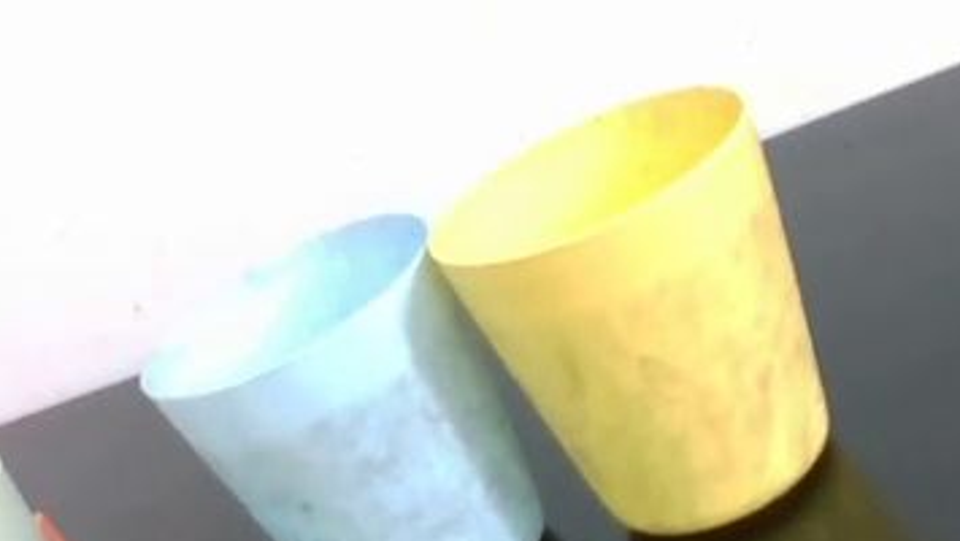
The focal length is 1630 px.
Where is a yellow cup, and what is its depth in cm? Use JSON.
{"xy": [623, 269], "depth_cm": 34.1}
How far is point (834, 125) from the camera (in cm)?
56.8
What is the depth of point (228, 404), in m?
0.36
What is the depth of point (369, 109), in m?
0.63
